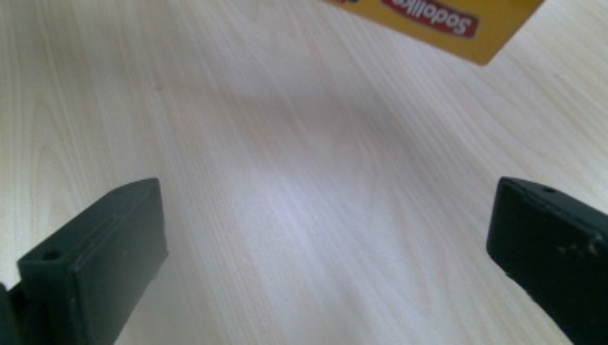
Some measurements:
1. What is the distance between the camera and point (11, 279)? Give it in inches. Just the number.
7.0
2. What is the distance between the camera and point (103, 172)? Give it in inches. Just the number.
8.1
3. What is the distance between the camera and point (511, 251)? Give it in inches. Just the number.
3.5
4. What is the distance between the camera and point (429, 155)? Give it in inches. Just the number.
8.6
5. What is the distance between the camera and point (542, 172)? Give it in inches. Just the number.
8.6
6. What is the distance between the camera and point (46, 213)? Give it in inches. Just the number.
7.6
